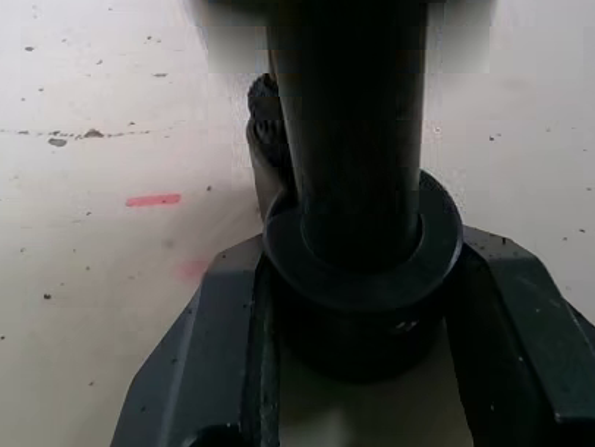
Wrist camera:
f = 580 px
Which object lies further away from the lens, the spot at [419, 93] or the spot at [285, 213]?
The spot at [285, 213].

Tell me how far into the scene the spot at [311, 194] sits, measured from the camera. Use cm.
Approximately 7.1 cm.

What depth would a depth sensor at the camera report for the spot at [394, 292] in cm?
Approximately 7.5 cm.

How do the spot at [37, 122] and the spot at [449, 349] compare, which is closer to the camera?
The spot at [449, 349].

